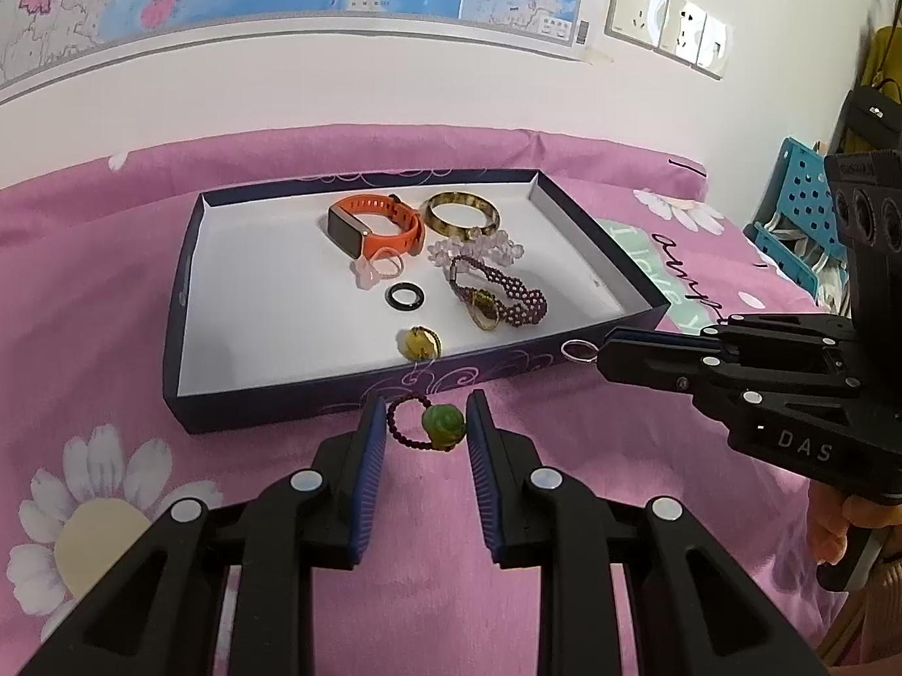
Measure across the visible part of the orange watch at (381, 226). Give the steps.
True size ≈ 6.7 cm
Endpoints: (327, 226), (423, 226)
Apparent size = 423 - 327 = 96 px
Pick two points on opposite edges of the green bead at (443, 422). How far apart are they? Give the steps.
True size ≈ 1.4 cm
Endpoints: (433, 405), (456, 444)
Apparent size = √((456 - 433)² + (444 - 405)²) = 45 px
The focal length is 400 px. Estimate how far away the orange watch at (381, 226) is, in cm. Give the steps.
Distance = focal length × true size / apparent size = 400 × 6.7 / 96 = 27.9 cm
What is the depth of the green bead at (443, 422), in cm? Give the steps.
Distance = focal length × true size / apparent size = 400 × 1.4 / 45 = 12.4 cm
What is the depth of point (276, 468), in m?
0.162
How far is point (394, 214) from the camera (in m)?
0.305
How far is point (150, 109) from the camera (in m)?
0.281
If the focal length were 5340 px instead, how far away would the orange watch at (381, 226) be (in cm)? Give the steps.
Distance = focal length × true size / apparent size = 5340 × 6.7 / 96 = 372.7 cm
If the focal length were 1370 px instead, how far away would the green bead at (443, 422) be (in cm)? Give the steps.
Distance = focal length × true size / apparent size = 1370 × 1.4 / 45 = 42.6 cm
